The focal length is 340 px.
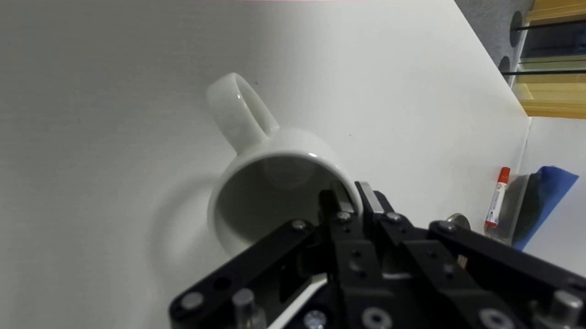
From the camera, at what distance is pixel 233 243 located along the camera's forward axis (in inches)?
6.94

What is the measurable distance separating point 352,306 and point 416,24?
39.5 cm

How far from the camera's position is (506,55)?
3116 millimetres

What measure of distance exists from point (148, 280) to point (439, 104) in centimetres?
41.7

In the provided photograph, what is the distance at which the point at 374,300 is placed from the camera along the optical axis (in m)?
0.08

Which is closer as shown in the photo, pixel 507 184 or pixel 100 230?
pixel 100 230

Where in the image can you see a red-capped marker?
(497, 196)

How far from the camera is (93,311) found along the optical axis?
21.3 cm

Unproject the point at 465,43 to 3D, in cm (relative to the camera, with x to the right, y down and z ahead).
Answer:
(25.0, -17.7, 48.7)

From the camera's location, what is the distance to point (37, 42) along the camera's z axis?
0.558ft

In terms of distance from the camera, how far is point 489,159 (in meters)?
0.65

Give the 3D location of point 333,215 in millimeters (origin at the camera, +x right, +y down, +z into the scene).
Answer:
(16, 20, 132)

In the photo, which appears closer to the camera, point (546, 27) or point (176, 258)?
point (176, 258)

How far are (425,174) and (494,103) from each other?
0.25 meters

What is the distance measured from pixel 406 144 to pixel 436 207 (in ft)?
0.52

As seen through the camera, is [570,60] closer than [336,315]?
No

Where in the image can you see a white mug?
(293, 143)

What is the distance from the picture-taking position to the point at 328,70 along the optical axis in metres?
0.31

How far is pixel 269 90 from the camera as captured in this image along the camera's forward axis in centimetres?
27.0
